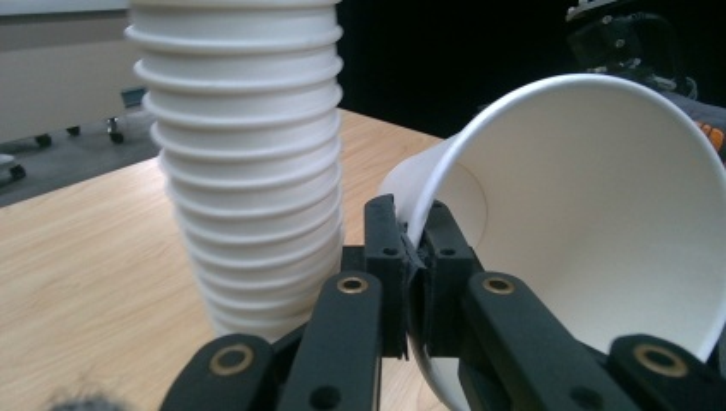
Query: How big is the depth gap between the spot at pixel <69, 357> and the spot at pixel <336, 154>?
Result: The depth of the spot at pixel <69, 357> exceeds that of the spot at pixel <336, 154> by 0.071 m.
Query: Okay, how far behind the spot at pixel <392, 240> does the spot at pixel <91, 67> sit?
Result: From the viewpoint, the spot at pixel <91, 67> is farther than the spot at pixel <392, 240> by approximately 1.191 m.
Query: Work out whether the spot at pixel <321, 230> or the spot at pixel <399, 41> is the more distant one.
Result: When the spot at pixel <321, 230> and the spot at pixel <399, 41> are compared by camera distance, the farther is the spot at pixel <399, 41>.
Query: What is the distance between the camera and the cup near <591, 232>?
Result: From the lens, the cup near <591, 232> is about 0.166 m away.
